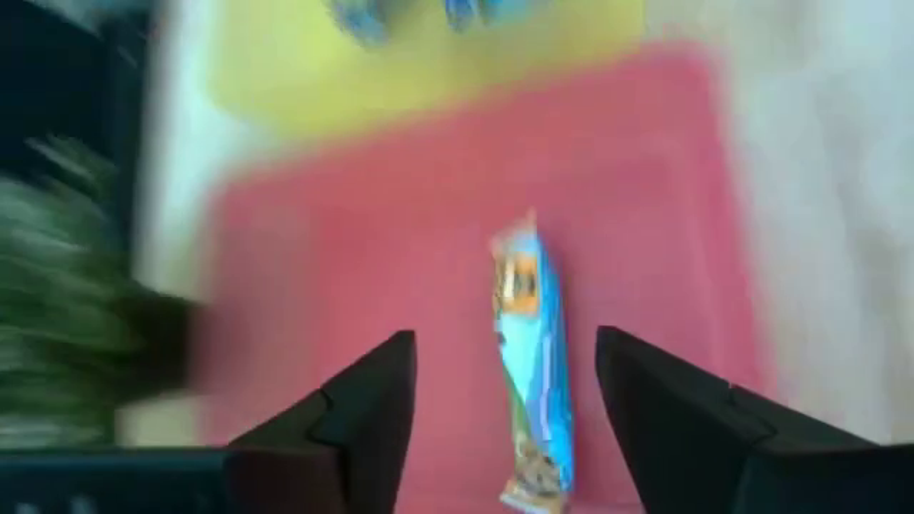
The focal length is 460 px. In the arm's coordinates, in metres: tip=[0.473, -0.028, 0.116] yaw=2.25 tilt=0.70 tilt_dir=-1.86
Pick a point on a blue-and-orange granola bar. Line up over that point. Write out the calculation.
Blue-and-orange granola bar: pixel (529, 379)
Going straight down, the gripper lands at: (592, 350)
Gap right in the image ≈ -0.021 m
Gap up in the image ≈ -0.011 m
Image right, in the arm's axes = (cos(yaw), sin(yaw)) = (cos(2.25), sin(2.25)) = (-0.628, 0.778)
Image up, in the arm's axes = (-sin(yaw), cos(yaw)) = (-0.778, -0.628)
Move = gap right × image right + gap up × image up = -0.021 × (-0.628, 0.778) + (-0.011) × (-0.778, -0.628) = (0.022, -0.009) m
Goal = tip + move = (0.473, -0.028) + (0.022, -0.009) = (0.495, -0.037) m
Distance to move = √(0.022² + (-0.009)²) = 0.024 m
Lined up before moving (within 0.02 m)? 0.024 ≥ 0.02, so no
